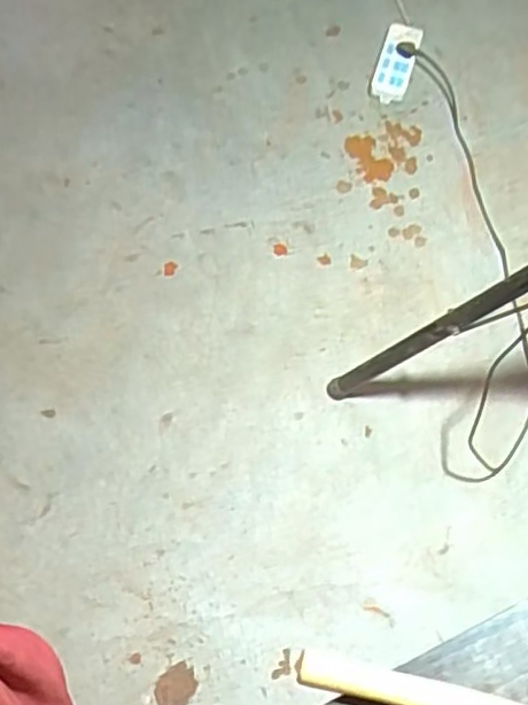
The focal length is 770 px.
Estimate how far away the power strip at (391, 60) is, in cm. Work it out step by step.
Edge pixels: (407, 25), (382, 104)
Physical size: about 18.1 cm
Apparent size = sqrt((407 - 382)^2 + (104 - 25)^2) = 83 px
Depth = focal length * physical size / apparent size = 770 * 18.1 / 83 = 167.9 cm
